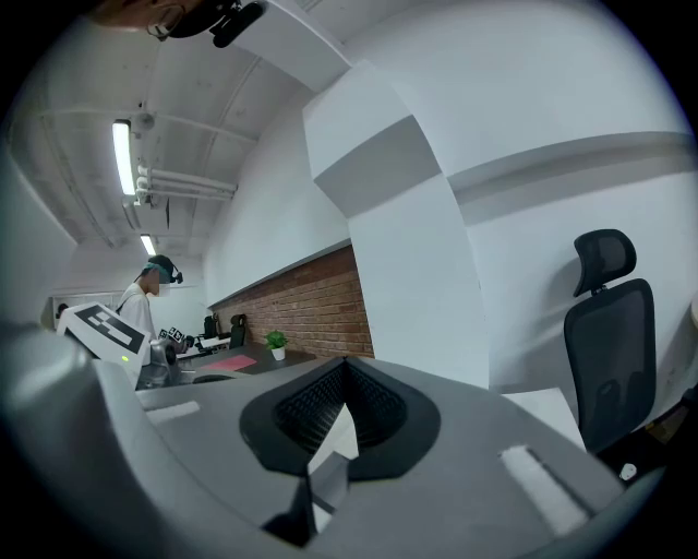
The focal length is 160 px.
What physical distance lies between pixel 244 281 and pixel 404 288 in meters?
1.70

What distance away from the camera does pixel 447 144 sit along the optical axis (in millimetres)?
429

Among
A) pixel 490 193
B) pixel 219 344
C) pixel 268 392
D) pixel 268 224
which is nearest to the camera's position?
pixel 268 392

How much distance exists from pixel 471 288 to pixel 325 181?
24.03 inches

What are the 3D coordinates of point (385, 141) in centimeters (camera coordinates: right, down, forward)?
(10.8, -41.0, 41.0)

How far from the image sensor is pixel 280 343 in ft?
3.78

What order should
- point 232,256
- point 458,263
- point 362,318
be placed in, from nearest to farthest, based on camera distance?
point 458,263 → point 362,318 → point 232,256

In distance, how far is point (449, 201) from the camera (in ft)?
1.43

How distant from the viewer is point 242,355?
4.445 ft

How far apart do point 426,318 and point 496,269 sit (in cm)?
34.7

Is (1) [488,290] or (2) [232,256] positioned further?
(2) [232,256]

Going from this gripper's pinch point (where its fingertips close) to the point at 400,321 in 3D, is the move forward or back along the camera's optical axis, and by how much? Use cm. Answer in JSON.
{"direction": "forward", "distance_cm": 45.2}

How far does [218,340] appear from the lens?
220.1cm

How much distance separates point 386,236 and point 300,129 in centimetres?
115.4

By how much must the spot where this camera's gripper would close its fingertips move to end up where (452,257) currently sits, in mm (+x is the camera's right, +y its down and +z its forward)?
(314, -112, 340)

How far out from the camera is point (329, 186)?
573mm

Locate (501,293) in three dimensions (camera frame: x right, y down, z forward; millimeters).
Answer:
(576, 63, 495)

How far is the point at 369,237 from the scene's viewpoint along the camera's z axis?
0.62m

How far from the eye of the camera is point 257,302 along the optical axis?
175.2 centimetres

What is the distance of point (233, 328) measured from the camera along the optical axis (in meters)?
2.06

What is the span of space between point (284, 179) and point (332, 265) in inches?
30.12

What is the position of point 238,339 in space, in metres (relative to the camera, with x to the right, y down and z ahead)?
(-1.501, 0.838, 1.888)

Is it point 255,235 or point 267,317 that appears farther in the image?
point 267,317

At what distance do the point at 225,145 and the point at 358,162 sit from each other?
2.20m

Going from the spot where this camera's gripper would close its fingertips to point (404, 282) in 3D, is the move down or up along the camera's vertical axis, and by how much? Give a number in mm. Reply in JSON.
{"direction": "up", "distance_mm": 34}

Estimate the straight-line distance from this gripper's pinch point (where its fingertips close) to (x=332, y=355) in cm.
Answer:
108.2
